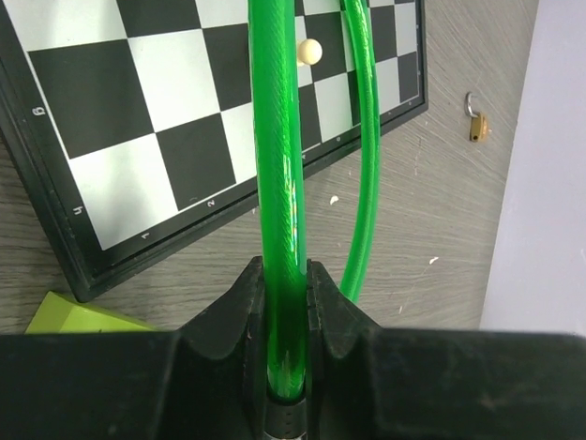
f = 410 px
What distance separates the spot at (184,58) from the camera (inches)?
Approximately 7 in.
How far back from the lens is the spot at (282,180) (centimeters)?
Approximately 11 cm.
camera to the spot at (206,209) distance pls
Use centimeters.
Approximately 19 cm.
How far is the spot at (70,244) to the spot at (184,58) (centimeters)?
Approximately 9 cm.
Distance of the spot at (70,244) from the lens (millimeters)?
Approximately 143 mm.
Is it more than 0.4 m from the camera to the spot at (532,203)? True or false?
True.
